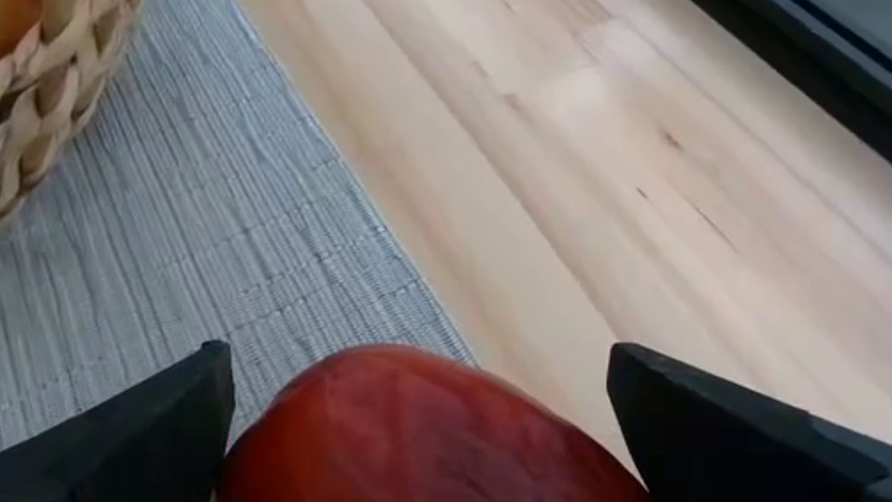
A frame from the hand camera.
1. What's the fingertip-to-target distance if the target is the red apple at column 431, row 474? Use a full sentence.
The distance from the fingertips to the red apple at column 431, row 474 is 3.2 centimeters.
